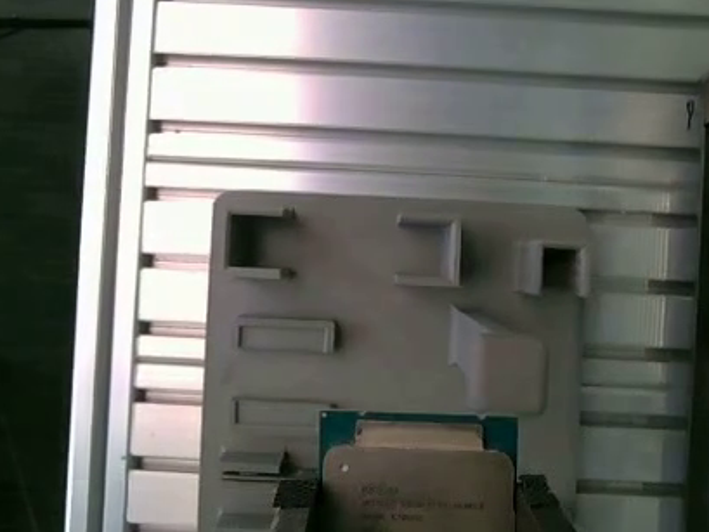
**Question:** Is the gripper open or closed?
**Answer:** The gripper looks closed on the item it is holding.

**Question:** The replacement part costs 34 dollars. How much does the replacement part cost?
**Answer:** The replacement part costs 34 dollars.

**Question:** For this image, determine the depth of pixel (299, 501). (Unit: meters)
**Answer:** Roughly 0.143 m.

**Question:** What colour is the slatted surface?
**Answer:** Silvery grey

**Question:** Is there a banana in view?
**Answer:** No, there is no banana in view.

